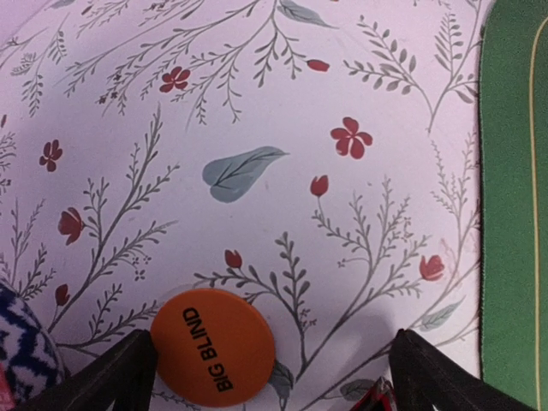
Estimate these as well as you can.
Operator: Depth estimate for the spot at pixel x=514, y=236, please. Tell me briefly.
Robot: 9.8cm, roughly.
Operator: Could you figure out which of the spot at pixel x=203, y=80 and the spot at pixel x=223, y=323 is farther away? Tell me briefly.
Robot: The spot at pixel x=203, y=80 lies farther out.
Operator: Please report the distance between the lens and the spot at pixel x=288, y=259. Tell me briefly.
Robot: The depth is 10.4cm.
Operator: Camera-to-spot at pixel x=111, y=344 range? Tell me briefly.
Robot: It's about 10.1cm away.
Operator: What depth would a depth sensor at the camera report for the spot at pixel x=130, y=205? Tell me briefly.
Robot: The camera is 11.0cm from the spot at pixel x=130, y=205.
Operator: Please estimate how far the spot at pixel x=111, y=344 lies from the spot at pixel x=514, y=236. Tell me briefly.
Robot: Roughly 18.0cm.
